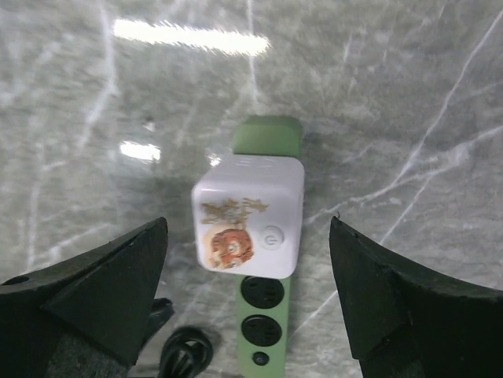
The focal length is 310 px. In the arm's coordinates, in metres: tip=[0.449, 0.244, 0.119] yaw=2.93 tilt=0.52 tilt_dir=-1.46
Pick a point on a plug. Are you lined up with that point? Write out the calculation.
Plug: pixel (250, 224)
Where the gripper would land: (251, 214)
Gap right in the picture ≈ -0.001 m
Gap up in the picture ≈ -0.006 m
Picture right, in the arm's axes = (cos(yaw), sin(yaw)) = (cos(2.93), sin(2.93)) = (-0.978, 0.210)
Picture up, in the arm's axes = (-sin(yaw), cos(yaw)) = (-0.210, -0.978)
Move = gap right * picture right + gap up * picture up = -0.001 * (-0.978, 0.210) + (-0.006) * (-0.210, -0.978) = (0.002, 0.006) m
Target = tip + move = (0.449, 0.244) + (0.002, 0.006) = (0.451, 0.250) m
Distance to move = sqrt(0.002^2 + 0.006^2) = 0.006 m
Lined up (within 0.02 m)? 0.006 < 0.02, so yes
